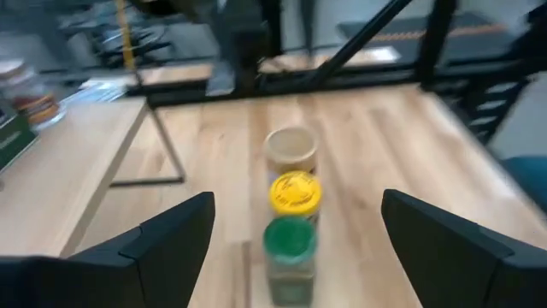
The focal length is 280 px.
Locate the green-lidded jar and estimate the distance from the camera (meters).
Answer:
(291, 248), 0.218 meters

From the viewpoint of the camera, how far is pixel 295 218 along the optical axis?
23.7cm

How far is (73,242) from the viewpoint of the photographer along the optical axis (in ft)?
0.633

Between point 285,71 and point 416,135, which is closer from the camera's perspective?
point 416,135

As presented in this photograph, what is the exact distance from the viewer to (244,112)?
0.543m

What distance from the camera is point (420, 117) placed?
0.502 metres

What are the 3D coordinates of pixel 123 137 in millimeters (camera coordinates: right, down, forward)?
(-148, -19, 268)

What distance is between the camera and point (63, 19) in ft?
6.752

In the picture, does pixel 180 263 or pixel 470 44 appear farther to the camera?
pixel 470 44

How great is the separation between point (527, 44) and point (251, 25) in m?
0.592

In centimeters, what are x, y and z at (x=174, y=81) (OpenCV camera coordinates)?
(-22.2, -16.5, 60.7)

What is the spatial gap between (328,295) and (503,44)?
30.29 inches

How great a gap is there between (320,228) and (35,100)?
0.338m

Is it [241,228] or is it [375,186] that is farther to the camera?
[375,186]

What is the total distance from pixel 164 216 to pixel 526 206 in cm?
45.4

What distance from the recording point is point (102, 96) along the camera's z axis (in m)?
0.488

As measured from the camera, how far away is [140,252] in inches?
2.37

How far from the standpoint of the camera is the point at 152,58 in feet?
8.091
